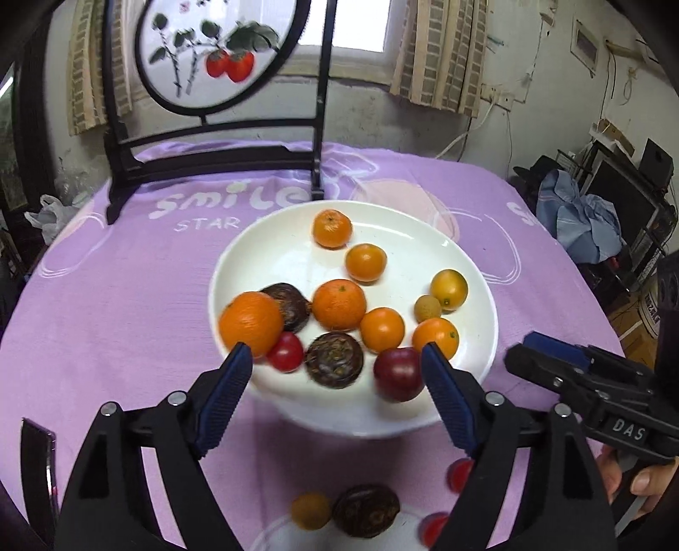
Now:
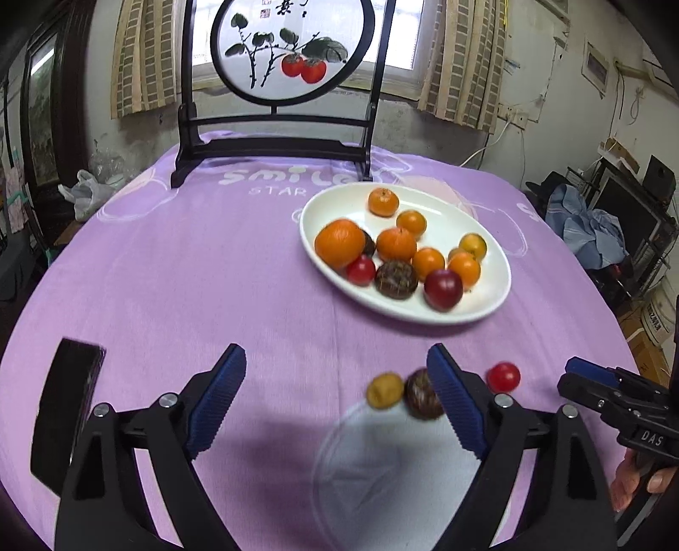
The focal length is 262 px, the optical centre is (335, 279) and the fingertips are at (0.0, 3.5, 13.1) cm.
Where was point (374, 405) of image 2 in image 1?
[300, 524]
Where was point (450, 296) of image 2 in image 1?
[407, 388]
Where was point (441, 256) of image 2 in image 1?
[401, 319]
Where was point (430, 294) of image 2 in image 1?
[381, 381]
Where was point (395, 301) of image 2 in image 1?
[333, 390]
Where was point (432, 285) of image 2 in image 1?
[384, 370]
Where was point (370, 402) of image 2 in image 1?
[295, 519]
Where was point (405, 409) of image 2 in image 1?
[336, 528]
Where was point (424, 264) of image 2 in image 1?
[375, 335]
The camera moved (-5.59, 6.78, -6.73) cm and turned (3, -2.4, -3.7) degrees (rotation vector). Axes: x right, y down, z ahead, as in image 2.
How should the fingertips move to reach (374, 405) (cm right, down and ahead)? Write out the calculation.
Same point in image 1: (300, 524)
Lens distortion: too large to triangulate
Depth by eye ≈ 16.7 cm
Right of the camera ≈ 2.8 cm
Down from the camera ≈ 8.9 cm
Offset = (right, down, depth) - fingertips = (2.8, 8.9, 16.7) - (0.0, 3.5, 13.1) = (2.8, 5.4, 3.6) cm
Is that point where the fingertips would close? no
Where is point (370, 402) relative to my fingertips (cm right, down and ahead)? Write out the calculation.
Same point in image 1: (295, 519)
Lens distortion: too large to triangulate
Depth by eye ≈ 17.0 cm
Right of the camera ≈ 2.5 cm
Down from the camera ≈ 8.7 cm
Offset = (right, down, depth) - fingertips = (2.5, 8.7, 17.0) - (0.0, 3.5, 13.1) = (2.5, 5.2, 3.9) cm
Is that point where the fingertips would close? no
